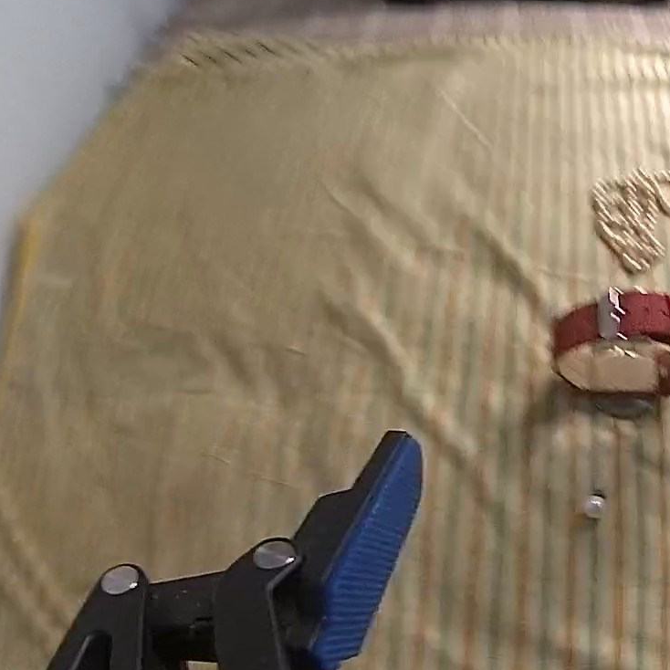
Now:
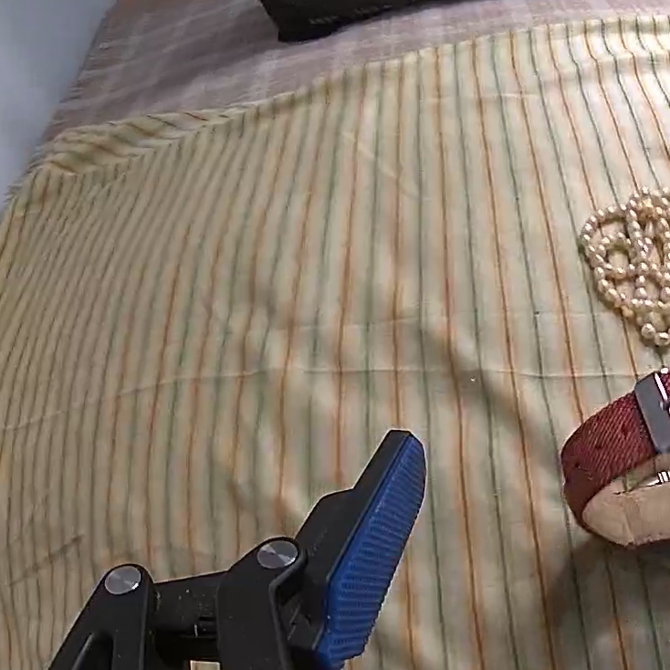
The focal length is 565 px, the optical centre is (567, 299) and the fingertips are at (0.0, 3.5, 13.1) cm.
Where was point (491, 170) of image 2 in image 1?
[540, 137]
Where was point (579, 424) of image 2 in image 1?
[571, 307]
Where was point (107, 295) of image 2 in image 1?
[234, 166]
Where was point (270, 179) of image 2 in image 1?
[381, 110]
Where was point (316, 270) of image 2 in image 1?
[411, 180]
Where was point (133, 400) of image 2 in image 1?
[256, 243]
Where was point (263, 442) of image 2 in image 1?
[360, 282]
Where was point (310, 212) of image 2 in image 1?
[410, 140]
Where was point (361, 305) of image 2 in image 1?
[439, 208]
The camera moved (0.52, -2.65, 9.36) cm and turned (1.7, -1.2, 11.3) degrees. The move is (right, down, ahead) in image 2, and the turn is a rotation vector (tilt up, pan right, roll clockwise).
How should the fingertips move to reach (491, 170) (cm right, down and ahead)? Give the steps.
Same point in image 1: (540, 137)
Lens distortion: small
With the camera's turn undone = (540, 137) rotated by (-1.7, 1.2, -11.3) degrees = (523, 162)
Disparity in x = 523 − 491 = 32 px
Pixels from centre = 523 − 567 = -44 px
Depth = (focal length × move right − pixels from centre × move ahead) ÷ disparity = (565 × 0.52 − (-44) × 9.36) ÷ 32 = (293.8 − (-411.84)) ÷ 32 = 705.64 ÷ 32 = 22.1 cm
Right of the camera ≈ -3.1 cm
Down from the camera ≈ -5.2 cm
From the fingertips = (right, down, depth) − fingertips = (-3.1, -5.2, 22.1) − (0.0, 3.5, 13.1) = (-3.1, -8.7, 9.0) cm
Between the fingers? no
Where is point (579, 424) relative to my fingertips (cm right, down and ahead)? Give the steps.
Same point in image 1: (571, 307)
Lens distortion: small
With the camera's turn undone = (571, 307) rotated by (-1.7, 1.2, -11.3) degrees = (586, 322)
Disparity in y = 322 − 424 = -102 px
Pixels from centre = 322 − 299 = 23 px
Depth = (focal length × move down − pixels from centre × move ahead) ÷ disparity = (565 × (-2.65) − 23 × 9.36) ÷ (-102) = (-1497.25 − 215.28) ÷ (-102) = -1712.53 ÷ (-102) = 16.8 cm
Right of the camera = (x − centre x) × depth ÷ focal length = (579 − 567) × 16.8 ÷ 565 = 0.4 cm
Down from the camera = (y − centre y) × depth ÷ focal length = (424 − 299) × 16.8 ÷ 565 = 3.7 cm
From the fingertips = (right, down, depth) − fingertips = (0.4, 3.7, 16.8) − (0.0, 3.5, 13.1) = (0.4, 0.2, 3.7) cm
Between the fingers? no
